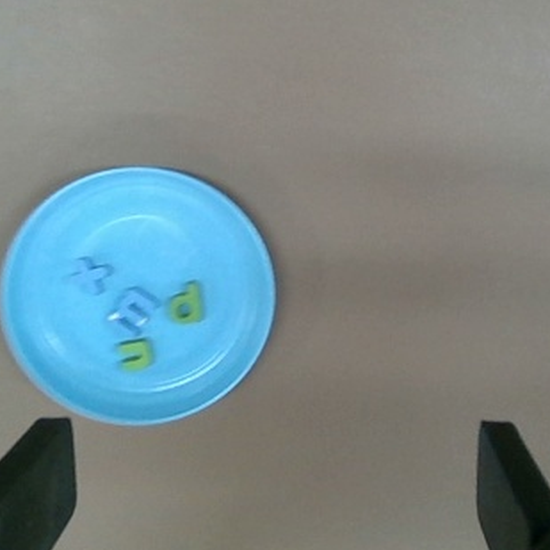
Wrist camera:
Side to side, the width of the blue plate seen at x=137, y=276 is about 202 millimeters.
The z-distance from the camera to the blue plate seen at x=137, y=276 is 536 millimeters.
